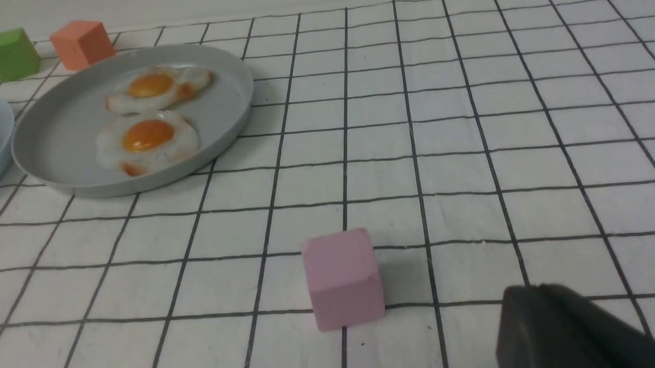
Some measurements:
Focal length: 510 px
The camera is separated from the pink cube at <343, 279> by 24.0 centimetres.
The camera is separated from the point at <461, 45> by 44.9 centimetres.
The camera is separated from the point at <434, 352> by 24.5 centimetres.
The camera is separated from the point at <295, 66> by 45.9 centimetres.
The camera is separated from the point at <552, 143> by 34.2 centimetres.
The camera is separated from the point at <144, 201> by 35.2 centimetres.
